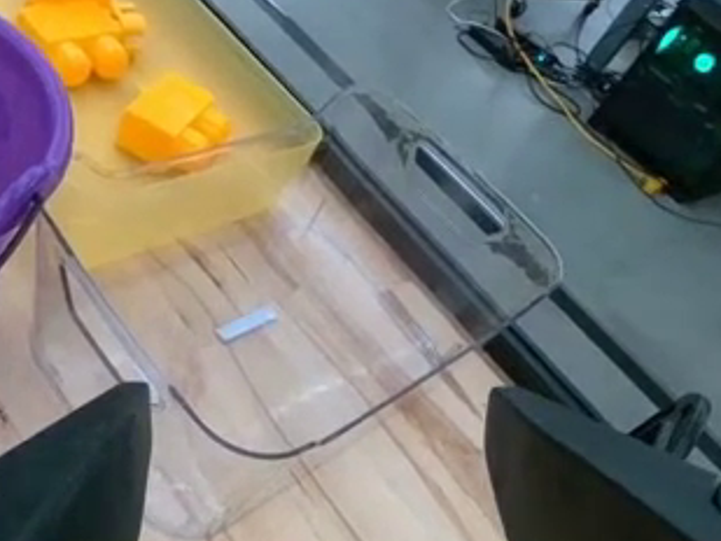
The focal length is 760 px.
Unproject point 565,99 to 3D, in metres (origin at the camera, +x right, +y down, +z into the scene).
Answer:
(0.756, -0.644, 3.010)

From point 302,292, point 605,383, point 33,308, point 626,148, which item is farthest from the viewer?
point 626,148

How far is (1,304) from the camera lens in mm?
382

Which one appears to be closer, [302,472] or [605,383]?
[302,472]

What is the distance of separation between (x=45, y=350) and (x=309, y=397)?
14.9 centimetres

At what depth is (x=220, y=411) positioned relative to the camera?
402 mm

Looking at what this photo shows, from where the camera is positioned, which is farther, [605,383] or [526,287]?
[605,383]

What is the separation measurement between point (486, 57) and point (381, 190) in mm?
2623

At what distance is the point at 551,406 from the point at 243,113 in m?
0.475

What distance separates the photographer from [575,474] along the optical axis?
0.281 feet

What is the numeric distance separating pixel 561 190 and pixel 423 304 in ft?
7.021

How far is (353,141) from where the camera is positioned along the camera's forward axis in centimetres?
51.7

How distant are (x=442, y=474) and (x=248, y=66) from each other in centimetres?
30.5

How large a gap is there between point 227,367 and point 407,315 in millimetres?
143

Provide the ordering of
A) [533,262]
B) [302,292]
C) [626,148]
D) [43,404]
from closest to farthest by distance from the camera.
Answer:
1. [43,404]
2. [533,262]
3. [302,292]
4. [626,148]

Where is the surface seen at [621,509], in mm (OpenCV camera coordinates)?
(25, 23, 78)

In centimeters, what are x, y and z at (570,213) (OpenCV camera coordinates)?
(64.1, -17.7, 249.2)

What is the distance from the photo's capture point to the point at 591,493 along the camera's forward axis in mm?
83

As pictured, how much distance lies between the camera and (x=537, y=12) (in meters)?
3.398

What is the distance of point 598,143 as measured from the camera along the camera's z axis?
2.893m

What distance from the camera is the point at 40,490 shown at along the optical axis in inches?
2.66

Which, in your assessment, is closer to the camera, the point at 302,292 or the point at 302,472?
the point at 302,472

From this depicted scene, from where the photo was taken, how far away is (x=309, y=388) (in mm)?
439
